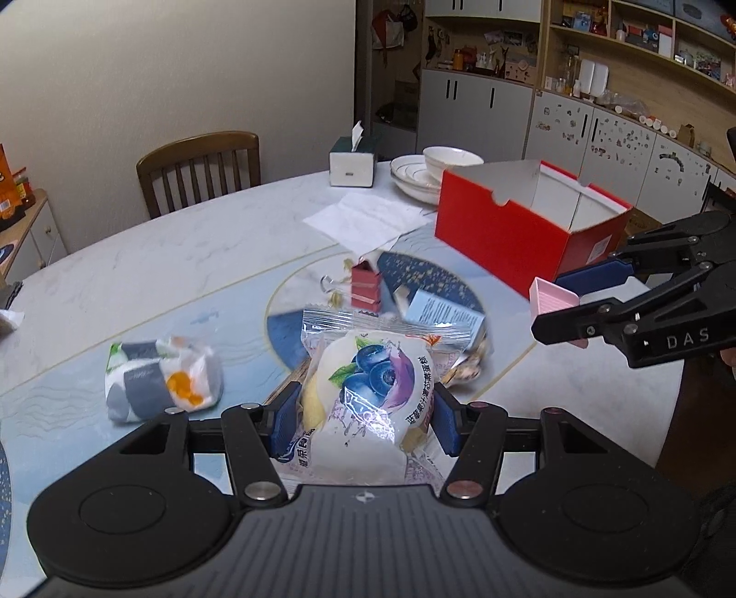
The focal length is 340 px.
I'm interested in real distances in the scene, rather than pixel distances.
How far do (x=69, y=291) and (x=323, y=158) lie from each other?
1236 mm

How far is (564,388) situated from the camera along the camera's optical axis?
0.299 meters

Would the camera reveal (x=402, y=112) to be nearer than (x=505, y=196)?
No

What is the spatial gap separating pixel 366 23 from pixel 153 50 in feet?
8.068

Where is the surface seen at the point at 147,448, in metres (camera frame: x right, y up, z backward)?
(-0.058, -0.038, -0.073)

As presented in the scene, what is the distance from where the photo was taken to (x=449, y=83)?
83.59 inches

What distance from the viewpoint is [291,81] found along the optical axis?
3.671ft

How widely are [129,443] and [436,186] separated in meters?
0.567

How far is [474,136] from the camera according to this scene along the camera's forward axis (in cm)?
218.0

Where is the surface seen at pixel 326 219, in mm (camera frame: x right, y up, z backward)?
(-61, 140, -541)

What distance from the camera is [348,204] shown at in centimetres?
58.7

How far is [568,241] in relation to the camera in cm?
32.4

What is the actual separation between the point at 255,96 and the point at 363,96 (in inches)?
86.55

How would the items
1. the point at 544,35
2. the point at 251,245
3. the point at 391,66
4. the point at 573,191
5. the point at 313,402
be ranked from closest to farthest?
the point at 313,402 < the point at 251,245 < the point at 573,191 < the point at 544,35 < the point at 391,66

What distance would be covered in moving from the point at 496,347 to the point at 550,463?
0.296 meters

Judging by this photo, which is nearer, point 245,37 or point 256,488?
point 256,488

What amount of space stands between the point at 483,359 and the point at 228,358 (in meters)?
0.255

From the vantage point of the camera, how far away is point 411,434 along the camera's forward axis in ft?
0.365

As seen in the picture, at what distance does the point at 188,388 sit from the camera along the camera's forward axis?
25.8cm

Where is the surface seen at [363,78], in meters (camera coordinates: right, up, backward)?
(-0.010, 2.148, -2.738)

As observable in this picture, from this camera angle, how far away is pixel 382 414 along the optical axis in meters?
0.113

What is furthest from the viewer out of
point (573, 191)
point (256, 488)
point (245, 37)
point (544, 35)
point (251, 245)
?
point (544, 35)

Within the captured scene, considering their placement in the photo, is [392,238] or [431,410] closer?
[431,410]
